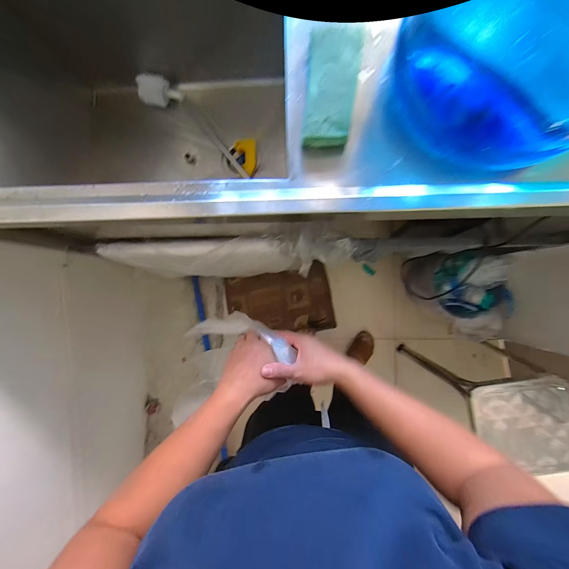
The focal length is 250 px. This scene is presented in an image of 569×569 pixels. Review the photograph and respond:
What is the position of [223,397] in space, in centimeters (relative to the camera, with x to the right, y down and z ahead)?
(-8.7, 16.1, 35.2)

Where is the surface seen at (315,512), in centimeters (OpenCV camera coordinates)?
(2.2, 16.4, 17.8)

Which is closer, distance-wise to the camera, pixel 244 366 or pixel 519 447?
pixel 244 366

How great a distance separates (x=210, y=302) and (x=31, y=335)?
614mm

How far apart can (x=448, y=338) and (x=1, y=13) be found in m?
1.70

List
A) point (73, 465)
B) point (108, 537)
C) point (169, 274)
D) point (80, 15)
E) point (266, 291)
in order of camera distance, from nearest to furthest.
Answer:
point (108, 537), point (80, 15), point (73, 465), point (169, 274), point (266, 291)

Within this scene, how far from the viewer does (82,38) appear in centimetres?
65.3

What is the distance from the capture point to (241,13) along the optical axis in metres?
0.73

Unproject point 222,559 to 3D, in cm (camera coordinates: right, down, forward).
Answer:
(-4.0, 17.9, 16.0)

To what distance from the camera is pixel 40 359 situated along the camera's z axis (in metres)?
0.67

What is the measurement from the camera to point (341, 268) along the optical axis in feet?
3.91

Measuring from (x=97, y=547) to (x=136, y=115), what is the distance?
1029 millimetres

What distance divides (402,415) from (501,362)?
118.9 centimetres

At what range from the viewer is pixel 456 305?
891mm

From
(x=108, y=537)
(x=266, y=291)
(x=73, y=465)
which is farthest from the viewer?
(x=266, y=291)

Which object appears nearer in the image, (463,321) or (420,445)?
(420,445)

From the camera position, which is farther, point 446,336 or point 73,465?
point 446,336

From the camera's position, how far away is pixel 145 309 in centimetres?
102.7

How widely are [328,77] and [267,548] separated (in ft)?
1.54

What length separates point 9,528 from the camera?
1.916 ft

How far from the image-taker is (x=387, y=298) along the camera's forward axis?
1.21 m

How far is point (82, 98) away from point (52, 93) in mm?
69

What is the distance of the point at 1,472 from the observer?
58.7 centimetres
